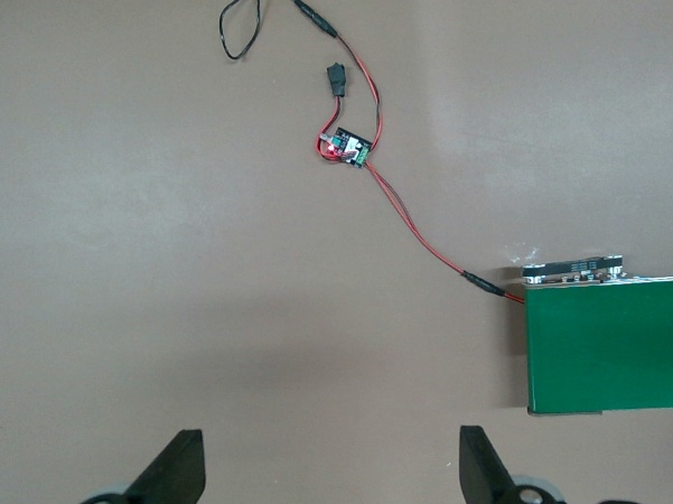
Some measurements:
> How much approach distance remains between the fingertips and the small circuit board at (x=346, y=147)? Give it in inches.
15.7in
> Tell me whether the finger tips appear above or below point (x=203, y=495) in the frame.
above
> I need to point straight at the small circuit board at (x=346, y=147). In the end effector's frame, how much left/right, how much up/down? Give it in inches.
0.4in to the left, 7.4in up
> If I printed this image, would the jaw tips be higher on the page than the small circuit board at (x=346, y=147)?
no
